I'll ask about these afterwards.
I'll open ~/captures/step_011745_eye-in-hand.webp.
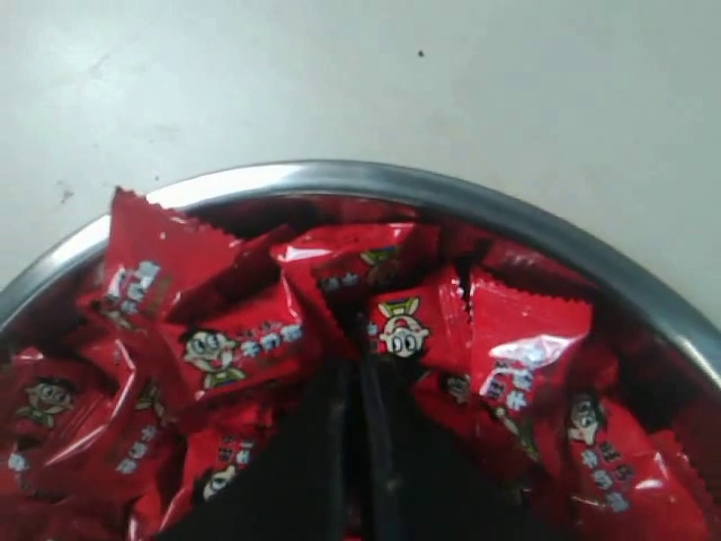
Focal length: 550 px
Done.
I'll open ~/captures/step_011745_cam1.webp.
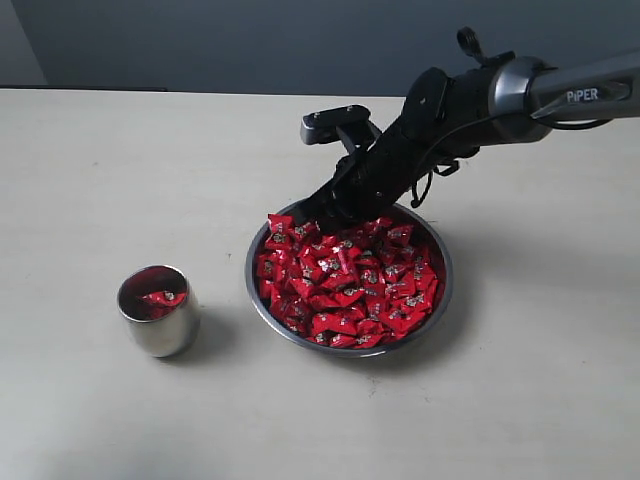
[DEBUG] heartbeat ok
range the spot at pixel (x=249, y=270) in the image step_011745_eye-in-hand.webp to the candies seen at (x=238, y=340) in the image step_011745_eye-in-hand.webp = 0.7 inches
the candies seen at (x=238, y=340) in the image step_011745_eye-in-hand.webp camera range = 4.9 inches
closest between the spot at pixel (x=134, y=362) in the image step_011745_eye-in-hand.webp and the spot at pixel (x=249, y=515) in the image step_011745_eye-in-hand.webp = the spot at pixel (x=249, y=515) in the image step_011745_eye-in-hand.webp
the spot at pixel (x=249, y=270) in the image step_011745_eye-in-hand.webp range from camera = 5.3 inches
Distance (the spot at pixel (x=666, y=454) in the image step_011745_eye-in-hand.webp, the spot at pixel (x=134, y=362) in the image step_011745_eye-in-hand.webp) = 5.0 inches
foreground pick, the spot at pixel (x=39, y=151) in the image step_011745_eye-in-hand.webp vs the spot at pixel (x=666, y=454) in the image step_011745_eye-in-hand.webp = the spot at pixel (x=666, y=454) in the image step_011745_eye-in-hand.webp
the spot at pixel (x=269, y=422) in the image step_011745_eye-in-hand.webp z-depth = 5.4 inches
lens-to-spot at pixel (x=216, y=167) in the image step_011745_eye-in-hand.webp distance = 6.9 inches
